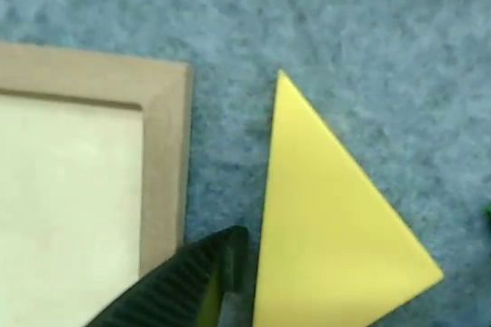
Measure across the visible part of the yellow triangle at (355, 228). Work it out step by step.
Physical size ≈ 3.8 cm
Edge pixels: (262, 220), (413, 234)
Size in pixels = sqrt((413 - 262)^2 + (234 - 220)^2) = 152 px
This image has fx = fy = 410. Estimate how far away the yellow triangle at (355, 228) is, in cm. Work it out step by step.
Depth = focal length * physical size / size in pixels = 410 * 3.8 / 152 = 10.2 cm
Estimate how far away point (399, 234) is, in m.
0.10
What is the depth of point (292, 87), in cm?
9.5
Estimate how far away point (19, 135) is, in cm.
10.5
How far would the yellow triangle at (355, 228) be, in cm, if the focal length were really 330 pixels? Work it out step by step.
Depth = focal length * physical size / size in pixels = 330 * 3.8 / 152 = 8.2 cm
